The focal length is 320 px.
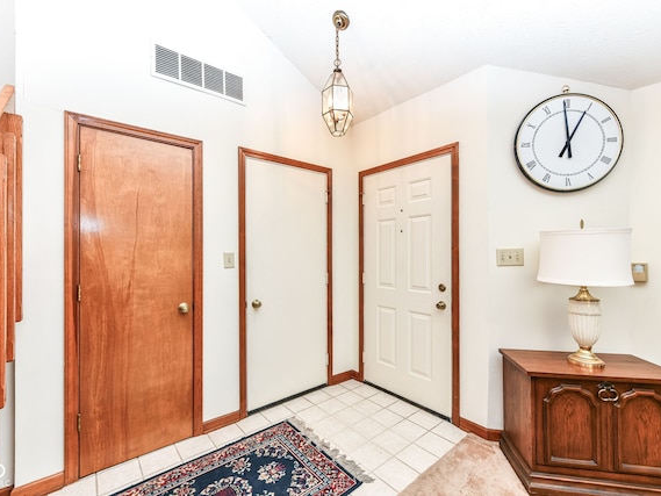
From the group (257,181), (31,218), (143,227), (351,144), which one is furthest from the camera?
(351,144)

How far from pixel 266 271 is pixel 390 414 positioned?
1.41 m

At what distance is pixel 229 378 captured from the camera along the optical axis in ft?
7.22

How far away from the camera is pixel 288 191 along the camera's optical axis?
2.53 meters

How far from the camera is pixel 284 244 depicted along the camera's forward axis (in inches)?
98.4

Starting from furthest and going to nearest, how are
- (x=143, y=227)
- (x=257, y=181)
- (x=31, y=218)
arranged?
1. (x=257, y=181)
2. (x=143, y=227)
3. (x=31, y=218)

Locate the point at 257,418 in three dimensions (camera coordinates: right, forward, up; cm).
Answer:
(-53, 227, -122)

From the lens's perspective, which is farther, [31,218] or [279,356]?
[279,356]

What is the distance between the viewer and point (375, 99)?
263 cm

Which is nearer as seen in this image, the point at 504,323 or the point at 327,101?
the point at 327,101

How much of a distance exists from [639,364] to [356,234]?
2.05m

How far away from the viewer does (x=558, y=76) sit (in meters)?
2.03

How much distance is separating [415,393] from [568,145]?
6.60ft

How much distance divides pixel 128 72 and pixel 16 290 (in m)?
1.30

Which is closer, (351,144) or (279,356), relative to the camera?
(279,356)

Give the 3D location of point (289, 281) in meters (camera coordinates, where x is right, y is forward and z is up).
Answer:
(-0.33, 2.54, -0.27)

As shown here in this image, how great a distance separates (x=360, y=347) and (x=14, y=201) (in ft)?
8.32

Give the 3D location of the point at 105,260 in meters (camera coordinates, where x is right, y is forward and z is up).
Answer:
(-1.25, 1.75, -0.07)

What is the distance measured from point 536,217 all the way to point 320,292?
1.67 metres

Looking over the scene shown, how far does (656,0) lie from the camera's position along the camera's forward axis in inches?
59.4

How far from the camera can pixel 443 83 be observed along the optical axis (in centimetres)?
230

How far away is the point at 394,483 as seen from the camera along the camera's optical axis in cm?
166

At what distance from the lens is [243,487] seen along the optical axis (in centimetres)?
163
